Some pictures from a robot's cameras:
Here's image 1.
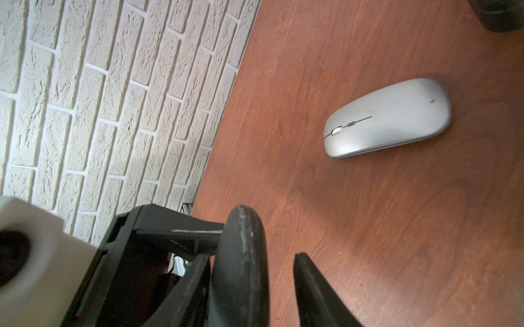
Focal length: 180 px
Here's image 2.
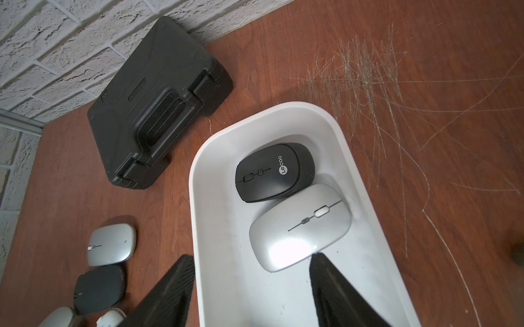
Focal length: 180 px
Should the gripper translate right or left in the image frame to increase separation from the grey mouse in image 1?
Left.
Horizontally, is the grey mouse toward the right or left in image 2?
Left.
